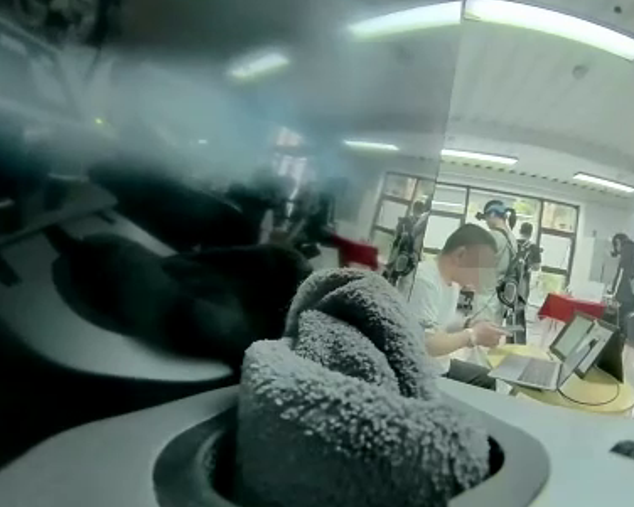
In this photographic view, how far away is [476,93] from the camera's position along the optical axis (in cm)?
226.4

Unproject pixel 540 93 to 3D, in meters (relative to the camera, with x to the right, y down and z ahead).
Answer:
(2.295, -1.719, 1.829)

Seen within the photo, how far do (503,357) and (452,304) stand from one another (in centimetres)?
30.0

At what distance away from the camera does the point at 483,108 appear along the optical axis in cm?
250.3

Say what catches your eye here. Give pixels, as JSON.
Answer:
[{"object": "cloth", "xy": [353, 416]}, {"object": "glossy screen", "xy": [64, 162]}]

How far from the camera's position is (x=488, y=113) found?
2573 mm

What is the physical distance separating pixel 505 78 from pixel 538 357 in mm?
2658

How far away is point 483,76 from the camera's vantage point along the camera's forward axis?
77.29 inches

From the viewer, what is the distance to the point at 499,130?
2748mm

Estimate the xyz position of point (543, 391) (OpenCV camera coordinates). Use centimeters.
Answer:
(66.1, 41.7, 53.0)

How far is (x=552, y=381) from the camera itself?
0.544 m

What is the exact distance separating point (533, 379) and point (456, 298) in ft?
1.518

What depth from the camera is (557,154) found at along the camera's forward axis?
8.314ft

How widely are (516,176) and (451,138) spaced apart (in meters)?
1.864

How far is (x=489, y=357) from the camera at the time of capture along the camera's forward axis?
0.801m
